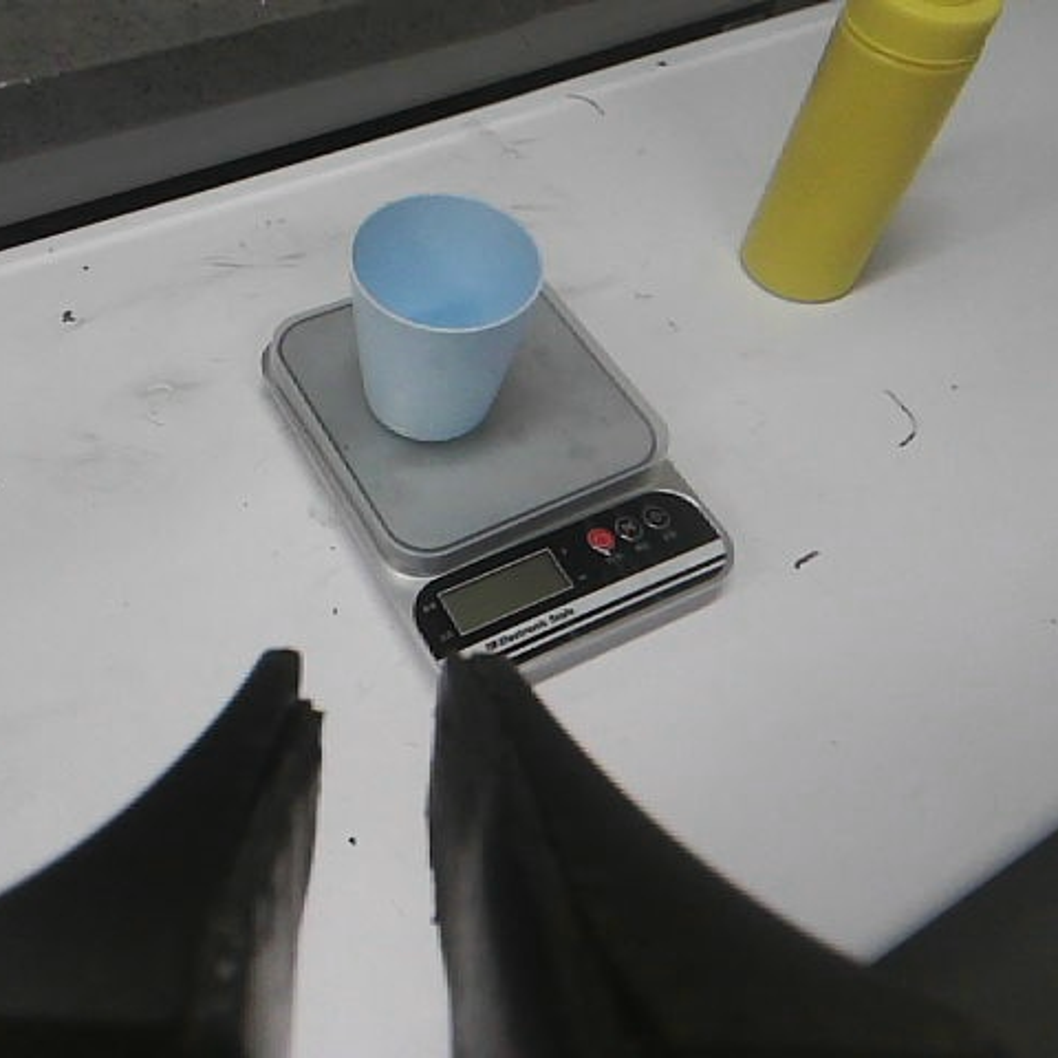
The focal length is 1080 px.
Quick check: width of the cup? (in cm) Roughly is fine. Just the number.
=> 6
Length of the cup (longest side)? (in cm) Roughly is fine. Just the number.
=> 10
Q: distance between the cup at (446, 270) and the bottle at (902, 56)? (in cm) Roughly is fine. Just the number.
=> 21
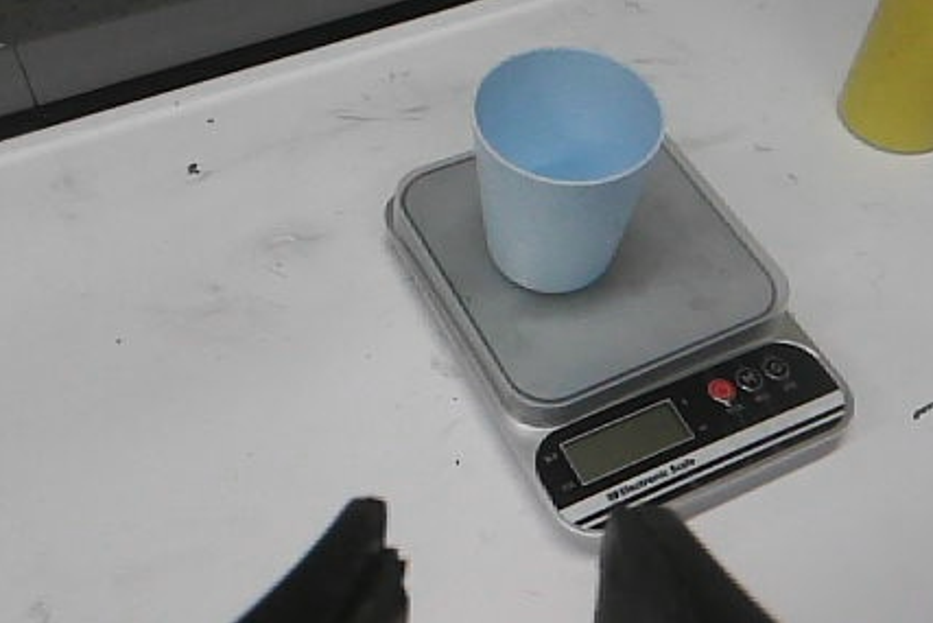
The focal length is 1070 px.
Q: distance between the scale at (665, 381) and the cup at (569, 123)? (in cm) Roughly is fine. Just the number.
=> 12
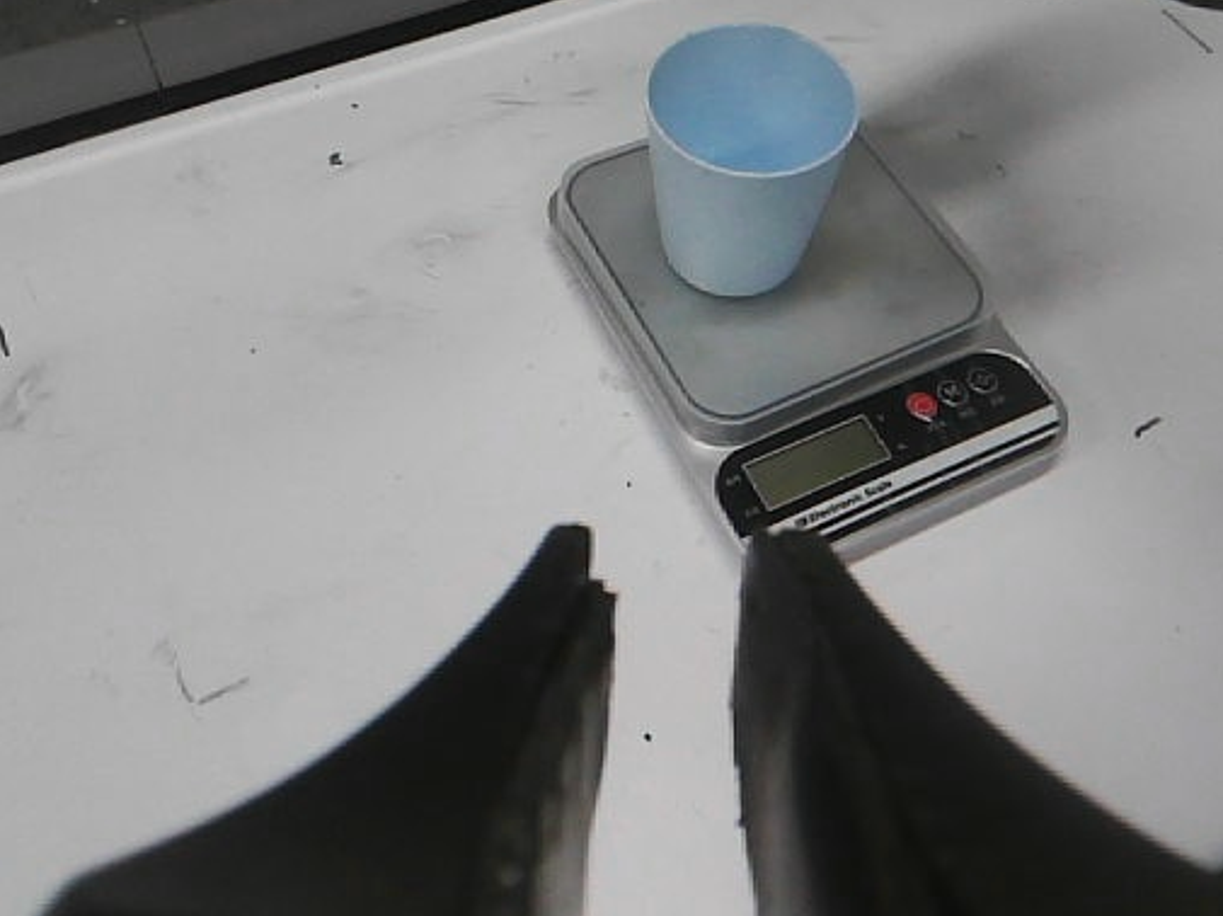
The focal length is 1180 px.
Q: distance between the scale at (858, 403) and the cup at (751, 107)? (in cm) Roughly is fine. Just the number.
=> 12
